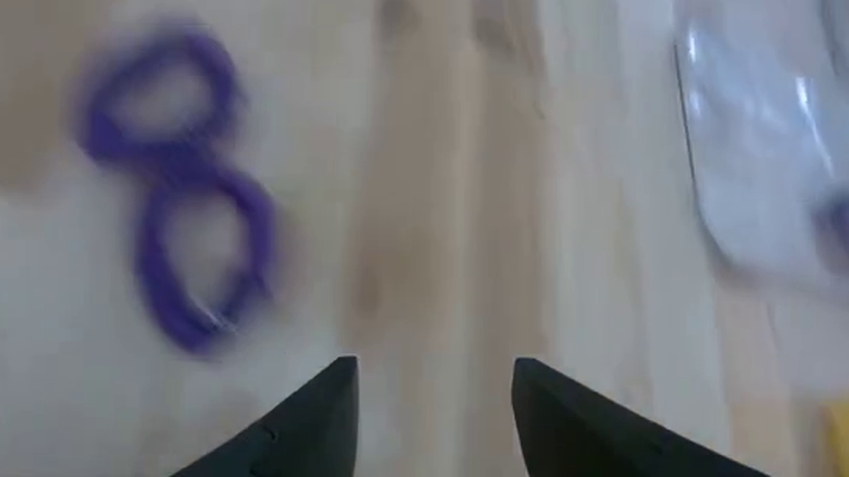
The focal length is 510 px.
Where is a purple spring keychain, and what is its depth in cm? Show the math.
Position in the image: (188, 172)
Edge pixels: (136, 52), (242, 316)
Size in the image = sqrt((242 - 136)^2 + (316 - 52)^2) = 284 px
Actual size ≈ 9.1 cm
Distance = focal length * actual size / size in the image = 510 * 9.1 / 284 = 16.3 cm
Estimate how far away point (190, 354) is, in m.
0.142
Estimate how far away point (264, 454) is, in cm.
6.5
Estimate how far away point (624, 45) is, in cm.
26.0
